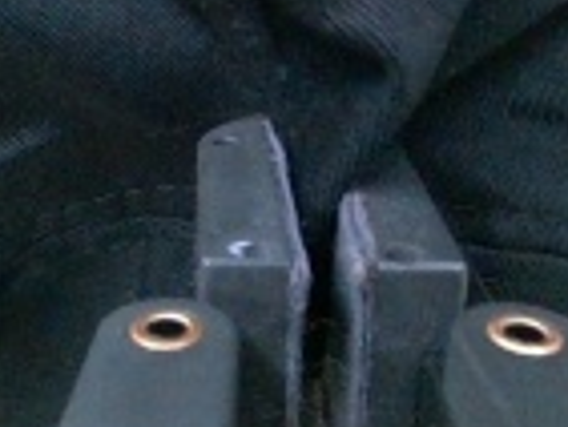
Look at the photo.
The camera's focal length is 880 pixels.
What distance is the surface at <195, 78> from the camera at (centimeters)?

9.4 centimeters.

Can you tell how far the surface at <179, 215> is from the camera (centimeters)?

10.2 centimeters.

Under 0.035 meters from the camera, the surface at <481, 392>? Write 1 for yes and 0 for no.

0

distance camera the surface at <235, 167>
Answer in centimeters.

8.9 centimeters.

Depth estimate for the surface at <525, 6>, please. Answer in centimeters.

9.8 centimeters.

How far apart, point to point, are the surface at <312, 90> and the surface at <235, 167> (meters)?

0.013 meters.

